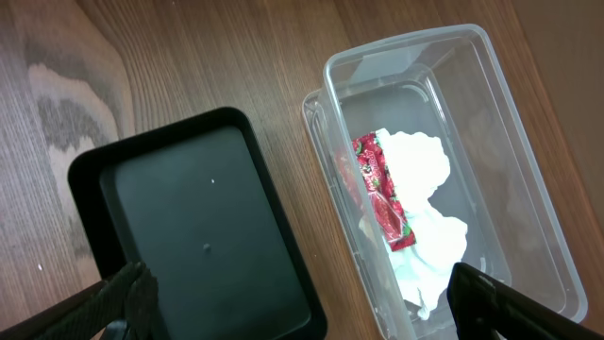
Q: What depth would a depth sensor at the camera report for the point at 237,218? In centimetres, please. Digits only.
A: 35.6
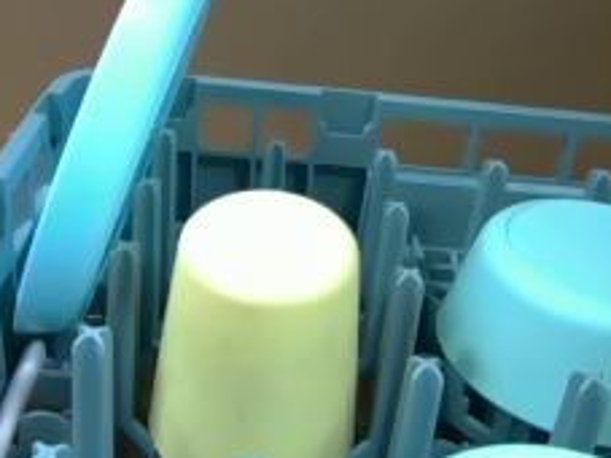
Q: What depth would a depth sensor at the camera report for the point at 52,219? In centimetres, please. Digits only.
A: 28.9
